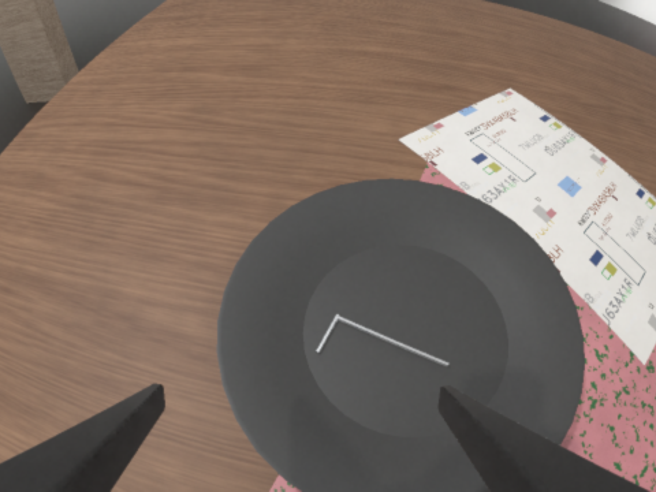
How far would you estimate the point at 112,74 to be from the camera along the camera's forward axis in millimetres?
463

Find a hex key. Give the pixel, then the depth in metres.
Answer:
[377,335], 0.243 metres

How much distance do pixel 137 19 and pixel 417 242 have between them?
2726mm

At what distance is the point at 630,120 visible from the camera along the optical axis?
0.437m

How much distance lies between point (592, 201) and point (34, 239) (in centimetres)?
52.6

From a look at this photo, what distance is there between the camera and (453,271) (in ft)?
0.905

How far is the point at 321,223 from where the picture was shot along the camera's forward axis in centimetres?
28.5

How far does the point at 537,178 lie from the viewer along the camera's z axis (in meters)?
0.346

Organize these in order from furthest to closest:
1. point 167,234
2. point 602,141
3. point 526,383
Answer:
point 602,141 > point 167,234 > point 526,383

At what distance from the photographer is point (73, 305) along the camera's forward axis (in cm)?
25.3

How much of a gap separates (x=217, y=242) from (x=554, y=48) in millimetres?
646

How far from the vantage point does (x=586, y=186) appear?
34.4cm

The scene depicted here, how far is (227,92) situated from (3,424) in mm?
394

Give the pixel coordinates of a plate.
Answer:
(412,295)

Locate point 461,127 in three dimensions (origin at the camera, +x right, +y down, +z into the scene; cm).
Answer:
(14.0, -12.2, 38.7)

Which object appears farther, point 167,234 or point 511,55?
point 511,55

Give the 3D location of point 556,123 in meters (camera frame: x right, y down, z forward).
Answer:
(0.276, -0.145, 0.408)

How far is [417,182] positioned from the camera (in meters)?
0.303
